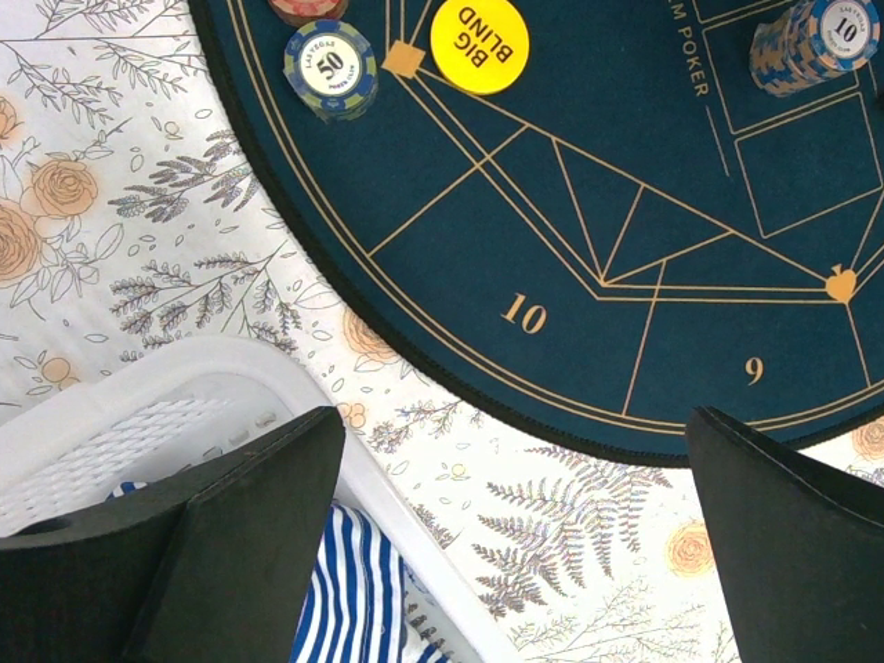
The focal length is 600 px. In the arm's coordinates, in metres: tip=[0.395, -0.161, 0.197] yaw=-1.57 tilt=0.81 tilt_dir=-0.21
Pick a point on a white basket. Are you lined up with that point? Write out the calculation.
White basket: at (17, 486)
Where the gripper would land if it went straight down: (452, 344)
Error right in the image ≈ -0.163 m
Error up in the image ≈ -0.040 m
Image right, in the arm's axes = (cos(yaw), sin(yaw)) = (cos(-1.57), sin(-1.57)) = (0.001, -1.000)
Image up, in the arm's axes = (-sin(yaw), cos(yaw)) = (1.000, 0.001)
Move = error right × image right + error up × image up = -0.163 × (0.001, -1.000) + (-0.040) × (1.000, 0.001) = (-0.040, 0.163) m
Goal = tip + move = (0.395, -0.161) + (-0.040, 0.163) = (0.355, 0.002) m
Length of the move = √((-0.040)² + 0.163²) = 0.168 m
Lined up (within 0.02 m)? 0.168 ≥ 0.02, so no
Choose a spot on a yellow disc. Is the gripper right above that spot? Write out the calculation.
Yellow disc: at (481, 44)
Where the gripper would land if it went straight down: (452, 344)
Error right in the image ≈ 0.015 m
Error up in the image ≈ 0.155 m
Image right, in the arm's axes = (cos(yaw), sin(yaw)) = (cos(-1.57), sin(-1.57)) = (0.001, -1.000)
Image up, in the arm's axes = (-sin(yaw), cos(yaw)) = (1.000, 0.001)
Move = error right × image right + error up × image up = 0.015 × (0.001, -1.000) + 0.155 × (1.000, 0.001) = (0.155, -0.015) m
Goal = tip + move = (0.395, -0.161) + (0.155, -0.015) = (0.550, -0.176) m
Length of the move = √(0.155² + (-0.015)²) = 0.156 m
Lined up (within 0.02 m)? 0.156 ≥ 0.02, so no
